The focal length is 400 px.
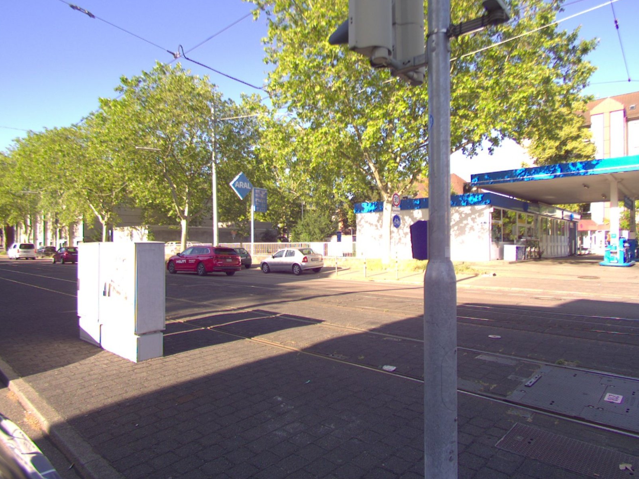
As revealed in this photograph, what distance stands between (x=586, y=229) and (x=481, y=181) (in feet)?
110

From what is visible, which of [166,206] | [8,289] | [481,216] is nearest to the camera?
[8,289]

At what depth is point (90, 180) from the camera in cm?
3855

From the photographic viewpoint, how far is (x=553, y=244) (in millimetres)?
32917

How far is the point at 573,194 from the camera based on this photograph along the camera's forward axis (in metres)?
27.1

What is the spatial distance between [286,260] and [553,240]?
24378 mm

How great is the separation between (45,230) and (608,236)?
91.0 metres

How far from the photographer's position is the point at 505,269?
62.9 ft

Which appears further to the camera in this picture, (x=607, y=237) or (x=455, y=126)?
(x=607, y=237)

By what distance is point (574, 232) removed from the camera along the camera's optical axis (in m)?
40.0

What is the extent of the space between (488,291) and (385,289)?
3406 mm

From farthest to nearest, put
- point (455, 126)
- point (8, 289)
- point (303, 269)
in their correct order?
point (303, 269)
point (8, 289)
point (455, 126)

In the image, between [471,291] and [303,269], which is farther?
[303,269]

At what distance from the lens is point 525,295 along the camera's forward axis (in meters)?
11.5

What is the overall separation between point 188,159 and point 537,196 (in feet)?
87.3

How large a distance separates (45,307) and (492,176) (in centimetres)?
2100

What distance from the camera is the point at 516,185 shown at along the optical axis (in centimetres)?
2279

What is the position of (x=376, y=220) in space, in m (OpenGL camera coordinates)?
(4.01, 1.25, -27.75)

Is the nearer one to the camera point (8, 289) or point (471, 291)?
point (471, 291)

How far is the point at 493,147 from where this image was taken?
20.4m

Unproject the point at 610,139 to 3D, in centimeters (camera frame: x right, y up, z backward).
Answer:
(3586, 1196, -4809)

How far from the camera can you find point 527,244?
80.8 ft

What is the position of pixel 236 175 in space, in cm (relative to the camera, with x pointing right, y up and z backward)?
(-753, 573, -3680)
